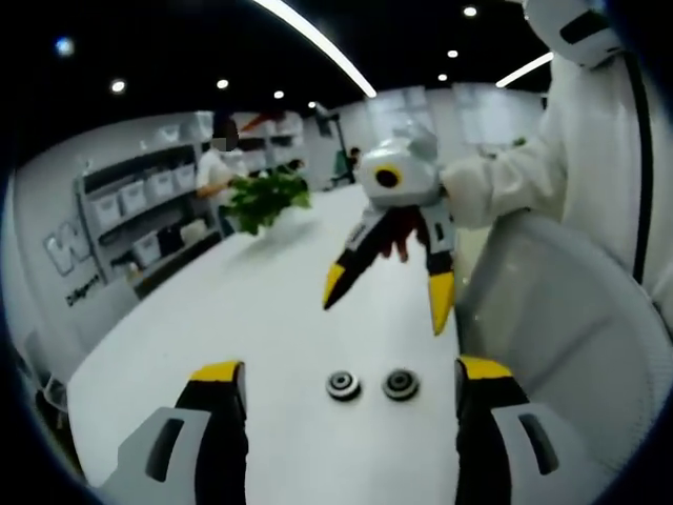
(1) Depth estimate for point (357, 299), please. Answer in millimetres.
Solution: Around 433 millimetres.
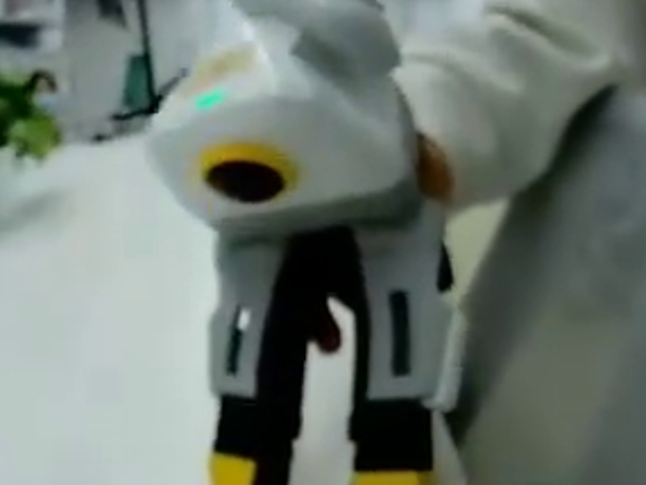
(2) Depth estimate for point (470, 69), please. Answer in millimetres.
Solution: Around 222 millimetres.
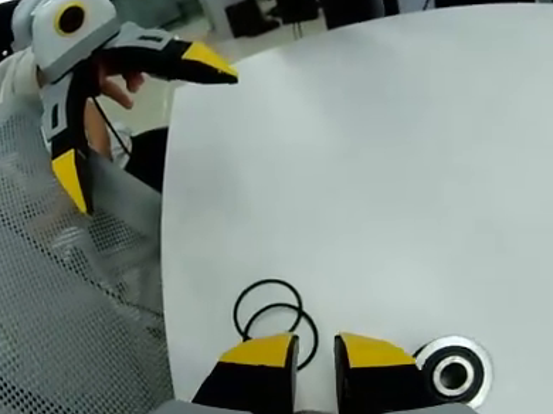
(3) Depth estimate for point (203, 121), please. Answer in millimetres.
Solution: Around 365 millimetres.
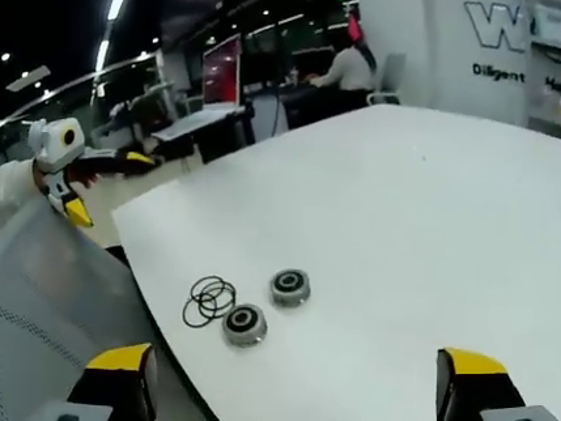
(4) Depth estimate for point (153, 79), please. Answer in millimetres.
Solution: Around 3453 millimetres.
